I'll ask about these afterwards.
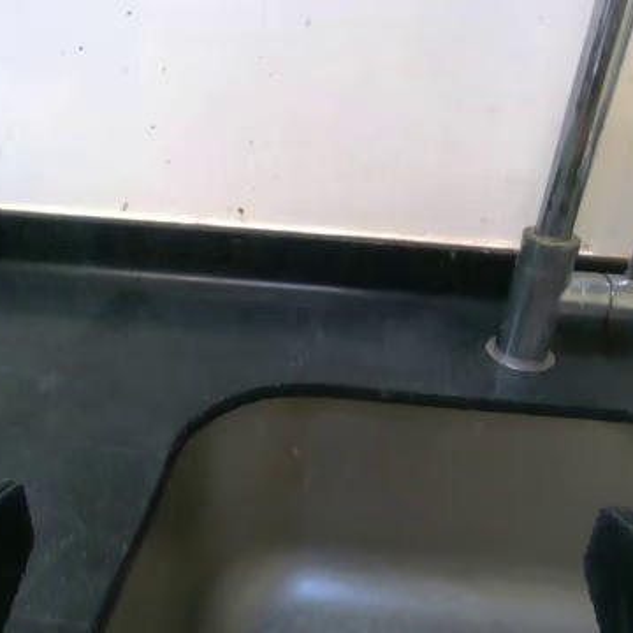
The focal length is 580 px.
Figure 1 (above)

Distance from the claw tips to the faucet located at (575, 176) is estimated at 13.0 inches.
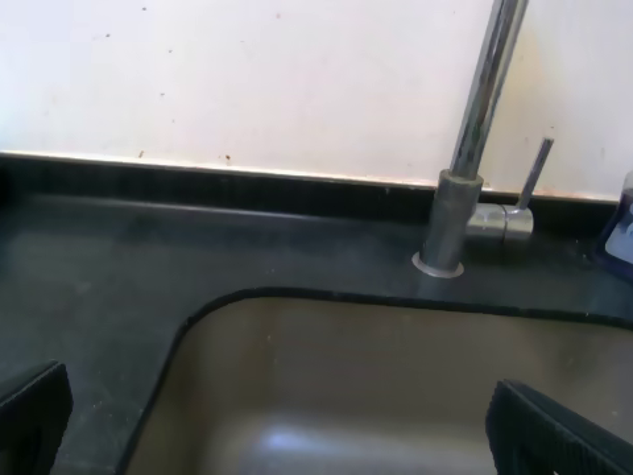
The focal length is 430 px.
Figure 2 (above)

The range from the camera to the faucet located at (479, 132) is 14.0 inches.
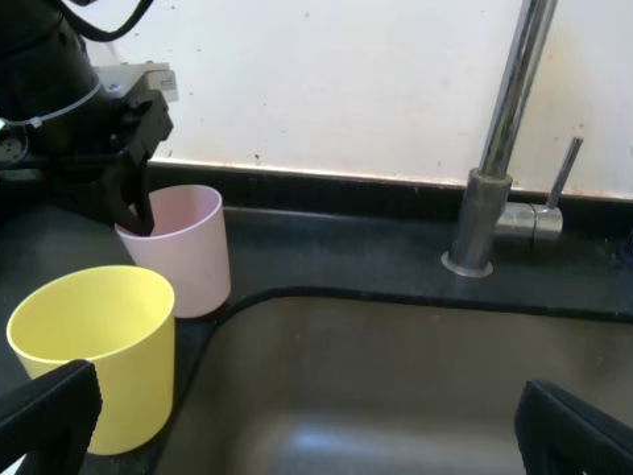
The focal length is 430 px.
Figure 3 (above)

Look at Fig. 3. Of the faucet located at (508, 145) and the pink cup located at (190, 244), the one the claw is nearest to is the pink cup.
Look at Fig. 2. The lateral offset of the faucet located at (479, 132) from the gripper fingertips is 6.3 inches right.
